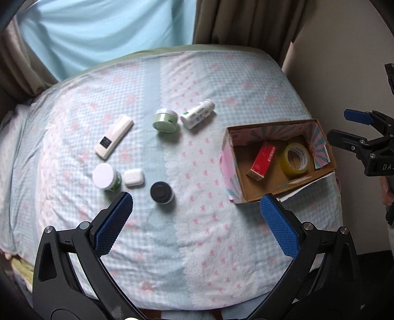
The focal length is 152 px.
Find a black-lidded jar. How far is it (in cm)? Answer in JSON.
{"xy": [161, 192], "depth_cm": 33.8}
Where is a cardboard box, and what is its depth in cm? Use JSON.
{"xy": [236, 170], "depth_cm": 30.7}
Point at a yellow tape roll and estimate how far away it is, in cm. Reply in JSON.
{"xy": [294, 158], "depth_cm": 41.4}
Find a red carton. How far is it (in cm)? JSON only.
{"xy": [263, 160], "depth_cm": 37.2}
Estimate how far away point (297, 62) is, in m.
0.638
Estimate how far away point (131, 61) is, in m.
0.574
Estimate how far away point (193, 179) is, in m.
0.397
